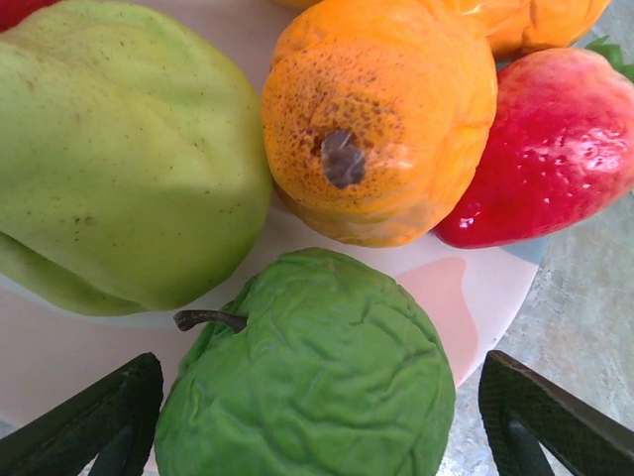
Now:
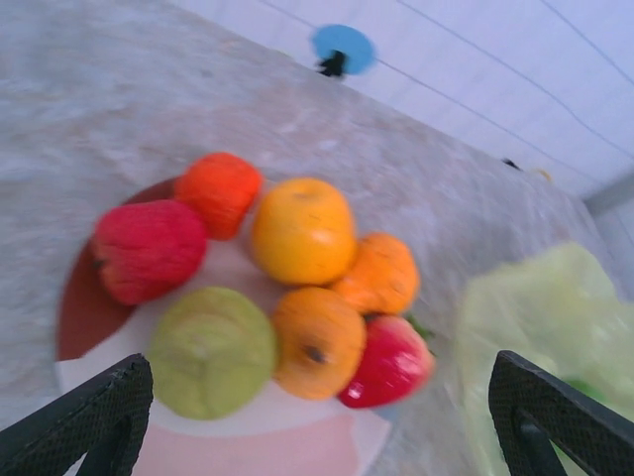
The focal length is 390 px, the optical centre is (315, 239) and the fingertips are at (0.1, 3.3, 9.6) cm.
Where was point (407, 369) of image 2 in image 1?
[592, 164]
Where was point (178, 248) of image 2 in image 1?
out of view
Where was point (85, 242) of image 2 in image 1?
out of view
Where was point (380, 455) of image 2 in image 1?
[517, 318]
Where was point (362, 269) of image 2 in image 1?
out of view
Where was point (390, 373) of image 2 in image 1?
[549, 176]
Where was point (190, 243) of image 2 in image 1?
out of view
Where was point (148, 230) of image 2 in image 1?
out of view
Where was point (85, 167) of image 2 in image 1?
out of view
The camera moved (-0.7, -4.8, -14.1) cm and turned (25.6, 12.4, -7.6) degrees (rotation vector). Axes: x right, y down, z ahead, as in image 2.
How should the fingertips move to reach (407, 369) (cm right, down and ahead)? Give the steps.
Same point in image 1: (592, 164)
Lens distortion: small
Without the rotation = (592, 164) rotated by (-25.6, -12.4, 7.6) degrees = (482, 370)
Shift in x = 482 - 407 = 75 px
Pixels from centre = 482 - 315 = 167 px
Depth = (focal length × move right - pixels from centre × move ahead) / shift = (390 × (-0.7) - 167 × (-14.1)) / 75 = (-273 - (-2354.7)) / 75 = 2081.7 / 75 = 27.8 cm
Right of the camera = (x - centre x) × depth / focal length = (407 - 315) × 27.8 / 390 = 6.6 cm
Down from the camera = (y - centre y) × depth / focal length = (369 - 239) × 27.8 / 390 = 9.3 cm
From the fingertips = (right, down, depth) - fingertips = (6.6, 9.3, 27.8) - (0.1, 3.3, 9.6) = (6.5, 6.0, 18.2) cm
Is that point where the fingertips would close? no
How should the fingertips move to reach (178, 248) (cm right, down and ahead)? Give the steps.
Same point in image 1: out of view, so can't triangulate
Depth by eye ≈ 22.0 cm
Right of the camera = (x - centre x) × depth / focal length = (178 - 315) × 22.0 / 390 = -7.7 cm
Down from the camera = (y - centre y) × depth / focal length = (248 - 239) × 22.0 / 390 = 0.5 cm
From the fingertips = (right, down, depth) - fingertips = (-7.7, 0.5, 22.0) - (0.1, 3.3, 9.6) = (-7.8, -2.8, 12.4) cm
Is that point where the fingertips would close? no
